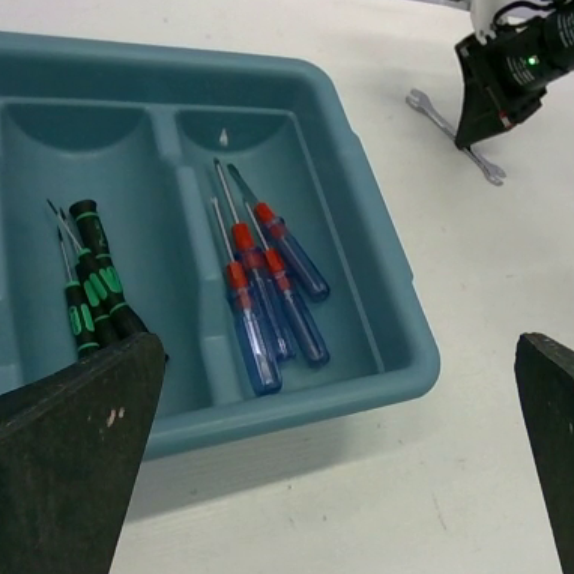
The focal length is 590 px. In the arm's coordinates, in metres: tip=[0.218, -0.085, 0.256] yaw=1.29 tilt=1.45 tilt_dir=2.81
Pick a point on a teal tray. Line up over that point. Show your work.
Teal tray: pixel (30, 117)
Going straight down, the gripper lands at: (180, 519)
Gap right in the picture ≈ -0.151 m
Gap up in the picture ≈ 0.257 m
Picture right, in the arm's axes = (cos(yaw), sin(yaw)) = (cos(1.29), sin(1.29)) = (0.277, 0.961)
Picture up, in the arm's axes = (-sin(yaw), cos(yaw)) = (-0.961, 0.277)
Move = gap right × picture right + gap up × picture up = -0.151 × (0.277, 0.961) + 0.257 × (-0.961, 0.277) = (-0.289, -0.074) m
New position = tip + move = (0.218, -0.085) + (-0.289, -0.074) = (-0.071, -0.159) m
Distance to move = √((-0.289)² + (-0.074)²) = 0.298 m
Already lined up (within 0.02 m)? 0.298 ≥ 0.02, so no
